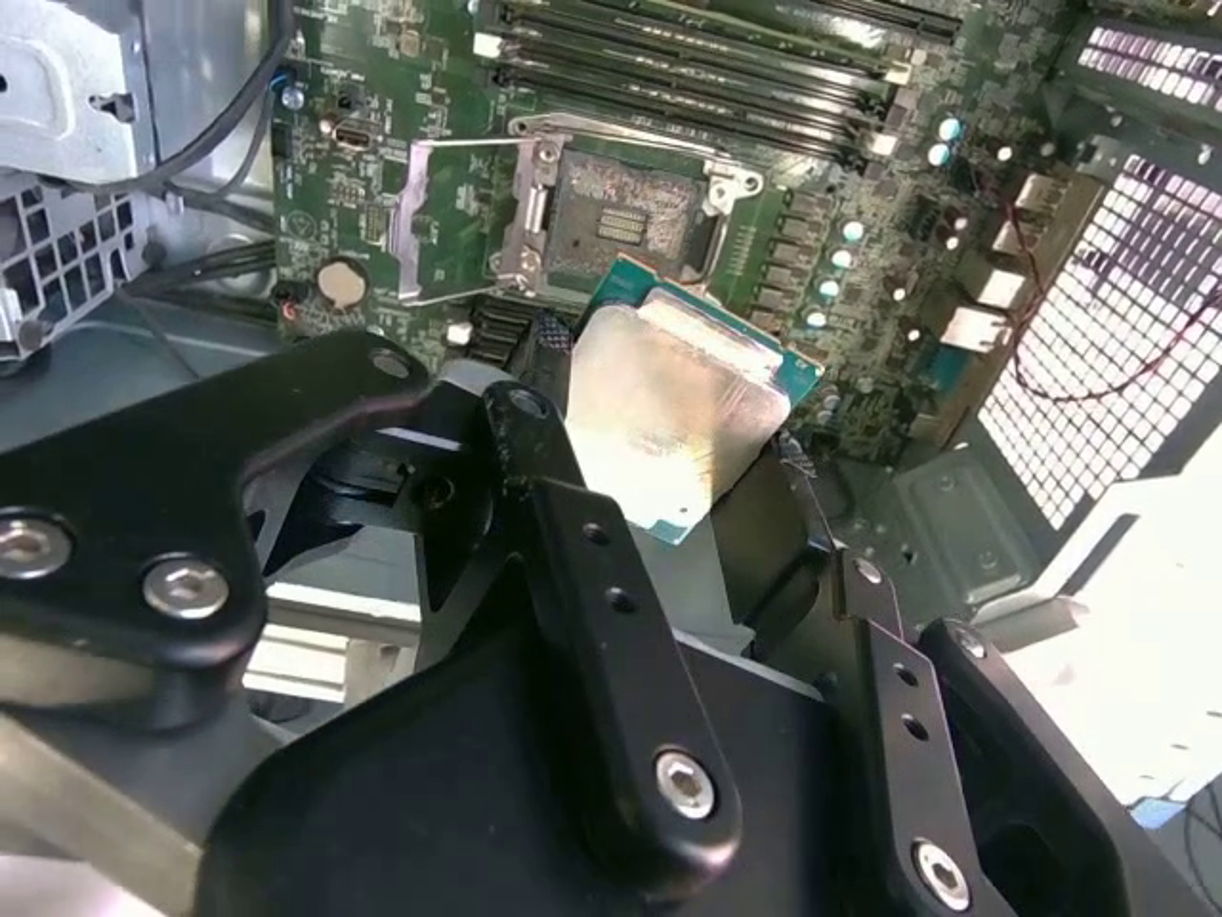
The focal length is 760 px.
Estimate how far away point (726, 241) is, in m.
0.317
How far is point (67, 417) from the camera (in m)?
0.285
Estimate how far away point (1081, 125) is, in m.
0.278
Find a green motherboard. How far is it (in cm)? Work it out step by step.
Pixel: (787, 153)
Opposite edges: (279, 231), (986, 231)
Span in pixels = 986 - 279 = 707 px
Physical span ≈ 29.3 cm
Distance = focal length × physical span / span in pixels = 760 × 29.3 / 707 = 31.5 cm
